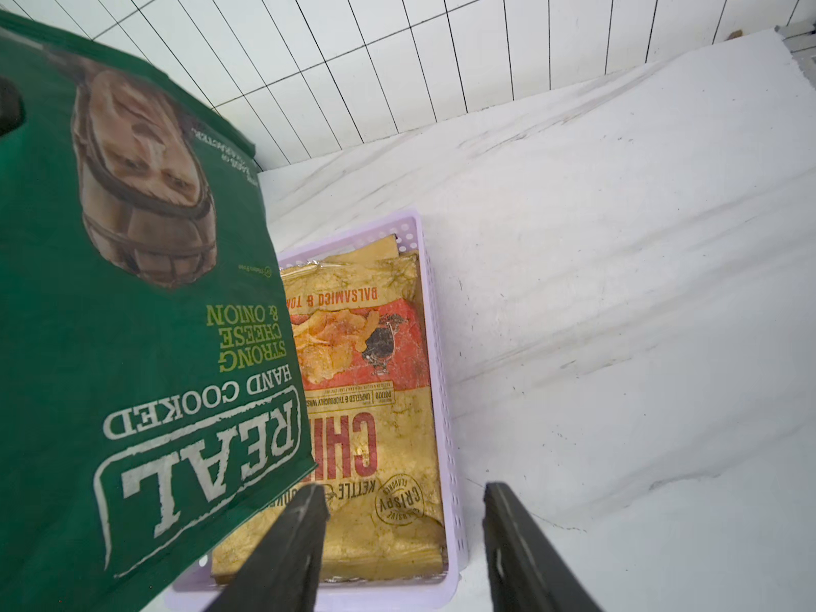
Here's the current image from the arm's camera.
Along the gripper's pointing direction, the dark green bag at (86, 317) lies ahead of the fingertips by 5.0 centimeters.
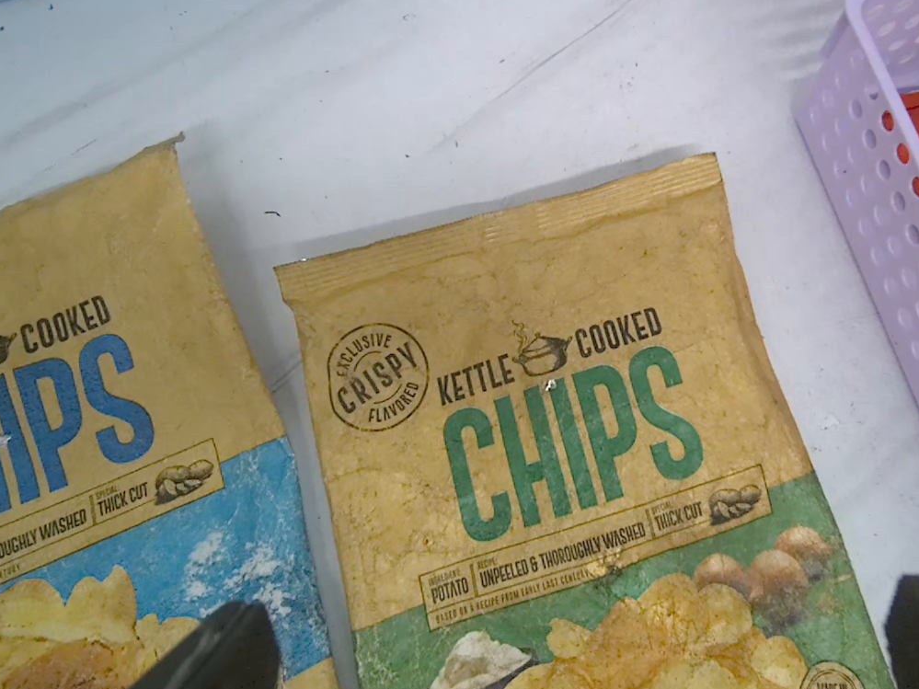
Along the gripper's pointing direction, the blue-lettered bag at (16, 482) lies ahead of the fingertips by 13.2 centimeters.
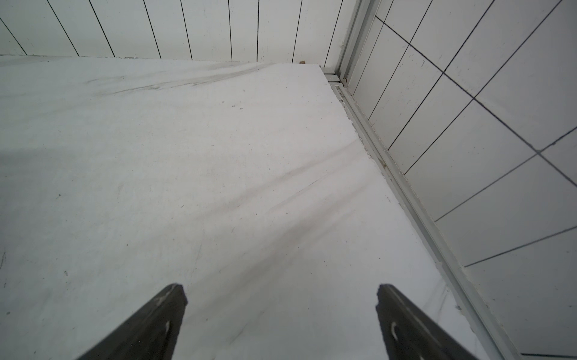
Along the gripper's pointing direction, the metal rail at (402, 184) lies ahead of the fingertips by 20.7 centimeters.
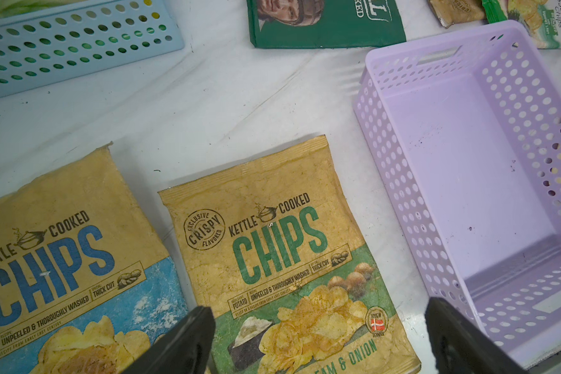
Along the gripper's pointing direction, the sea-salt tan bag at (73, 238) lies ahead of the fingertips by 12.3 centimeters.
